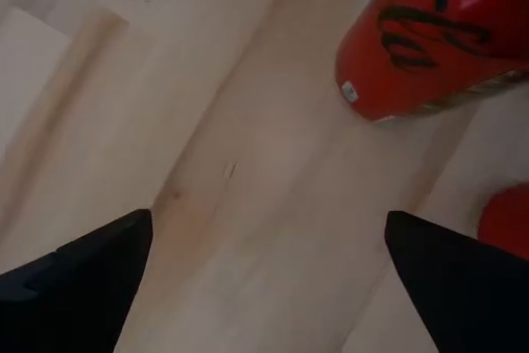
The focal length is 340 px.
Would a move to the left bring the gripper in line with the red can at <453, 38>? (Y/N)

N

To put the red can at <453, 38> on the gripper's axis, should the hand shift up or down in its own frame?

up

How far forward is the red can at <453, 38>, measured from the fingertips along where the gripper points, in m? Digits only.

0.013

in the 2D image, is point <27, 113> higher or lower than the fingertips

higher

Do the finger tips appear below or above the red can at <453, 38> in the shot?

below

